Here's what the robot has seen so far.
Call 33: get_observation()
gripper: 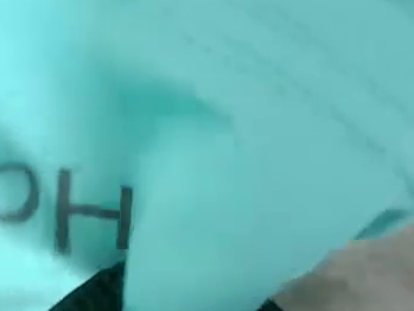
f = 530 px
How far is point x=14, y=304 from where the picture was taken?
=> 0.143 m
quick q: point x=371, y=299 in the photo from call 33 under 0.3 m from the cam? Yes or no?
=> yes
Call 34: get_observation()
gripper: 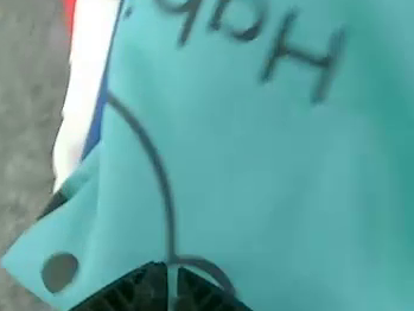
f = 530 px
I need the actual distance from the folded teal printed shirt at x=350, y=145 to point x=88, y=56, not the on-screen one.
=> 0.084 m
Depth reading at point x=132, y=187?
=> 0.144 m
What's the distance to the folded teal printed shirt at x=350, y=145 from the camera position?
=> 0.148 m
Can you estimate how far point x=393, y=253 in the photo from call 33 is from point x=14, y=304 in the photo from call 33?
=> 0.102 m
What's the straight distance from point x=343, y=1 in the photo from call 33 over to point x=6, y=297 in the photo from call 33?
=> 0.111 m
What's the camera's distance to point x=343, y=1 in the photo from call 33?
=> 0.106 m
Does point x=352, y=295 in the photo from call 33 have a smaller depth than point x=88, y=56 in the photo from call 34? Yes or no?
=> yes
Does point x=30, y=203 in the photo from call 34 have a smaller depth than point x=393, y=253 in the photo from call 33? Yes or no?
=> no
